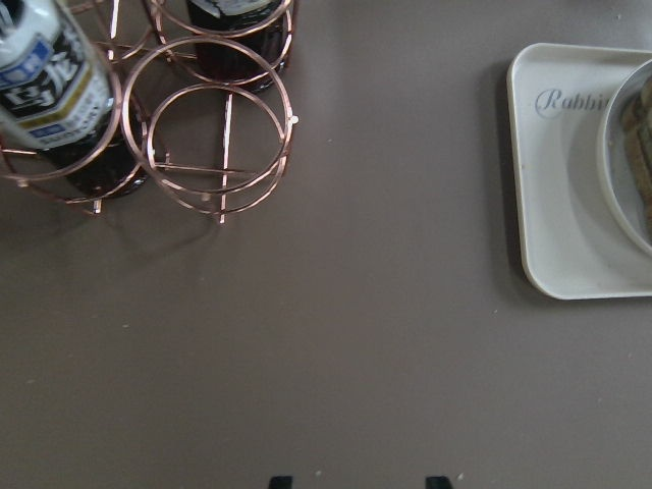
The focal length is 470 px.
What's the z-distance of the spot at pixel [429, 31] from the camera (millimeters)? 399 mm.
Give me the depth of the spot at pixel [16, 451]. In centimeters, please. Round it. 32 cm.
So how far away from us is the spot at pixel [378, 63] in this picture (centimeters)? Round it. 39 cm.
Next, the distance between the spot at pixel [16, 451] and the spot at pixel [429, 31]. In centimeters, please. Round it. 44 cm.
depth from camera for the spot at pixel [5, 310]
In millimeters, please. 323 mm.
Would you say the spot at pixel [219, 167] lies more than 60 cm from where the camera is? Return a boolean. False
